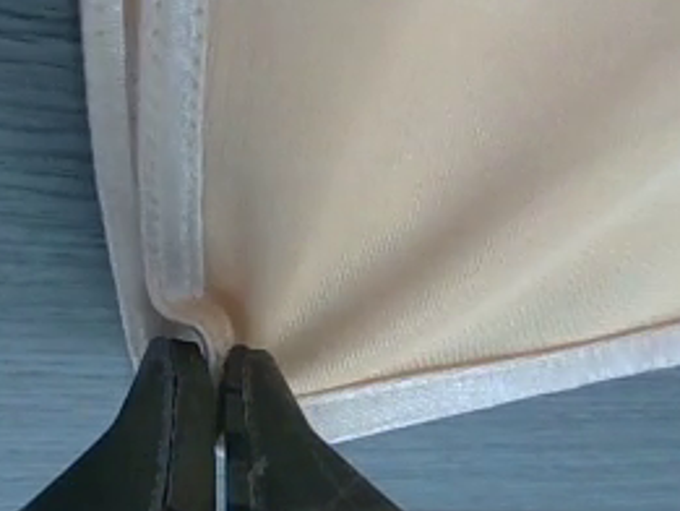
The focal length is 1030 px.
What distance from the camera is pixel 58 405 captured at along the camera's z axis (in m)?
0.157

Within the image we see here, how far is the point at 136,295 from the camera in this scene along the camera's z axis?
5.64 inches

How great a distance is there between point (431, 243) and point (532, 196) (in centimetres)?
1.7

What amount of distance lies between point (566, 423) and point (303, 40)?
0.114 m

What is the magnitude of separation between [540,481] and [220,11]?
0.141 meters

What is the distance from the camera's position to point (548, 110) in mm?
147

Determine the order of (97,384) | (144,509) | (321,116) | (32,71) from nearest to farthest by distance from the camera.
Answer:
(144,509) → (32,71) → (321,116) → (97,384)

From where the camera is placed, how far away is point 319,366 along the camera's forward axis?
0.167 m

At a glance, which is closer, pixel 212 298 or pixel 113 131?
pixel 113 131

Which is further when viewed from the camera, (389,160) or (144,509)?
(389,160)

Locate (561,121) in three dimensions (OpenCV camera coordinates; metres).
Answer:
(0.031, -0.019, 0.150)

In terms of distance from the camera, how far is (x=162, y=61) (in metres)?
0.120

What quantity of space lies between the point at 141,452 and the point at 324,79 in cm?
5.6

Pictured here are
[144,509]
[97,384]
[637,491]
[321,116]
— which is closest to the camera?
[144,509]

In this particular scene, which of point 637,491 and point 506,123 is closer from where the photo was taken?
point 506,123

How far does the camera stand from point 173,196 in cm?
13.4

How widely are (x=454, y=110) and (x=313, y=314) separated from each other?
0.128 ft

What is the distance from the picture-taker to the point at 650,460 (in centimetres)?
23.2

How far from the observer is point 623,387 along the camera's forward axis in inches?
8.10

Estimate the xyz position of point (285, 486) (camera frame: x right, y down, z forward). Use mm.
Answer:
(-5, 20, 90)

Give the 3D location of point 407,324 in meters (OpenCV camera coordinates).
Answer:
(0.011, 0.011, 0.168)

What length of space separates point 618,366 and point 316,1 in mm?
106

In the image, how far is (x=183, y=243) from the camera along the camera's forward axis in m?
0.140
